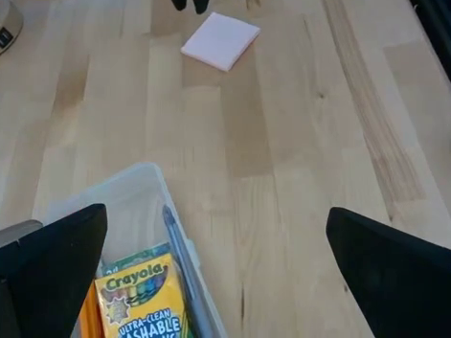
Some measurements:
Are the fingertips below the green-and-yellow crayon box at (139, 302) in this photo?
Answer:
no
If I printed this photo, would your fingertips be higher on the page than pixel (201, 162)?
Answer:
no
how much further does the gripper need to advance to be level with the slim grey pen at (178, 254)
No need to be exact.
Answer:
roughly 16 cm
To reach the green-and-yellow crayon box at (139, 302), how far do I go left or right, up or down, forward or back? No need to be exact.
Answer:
left by 5 cm / down by 14 cm / forward by 11 cm
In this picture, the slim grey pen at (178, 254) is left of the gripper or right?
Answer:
left
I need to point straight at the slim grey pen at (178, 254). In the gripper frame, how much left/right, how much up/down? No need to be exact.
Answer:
left by 2 cm / down by 12 cm
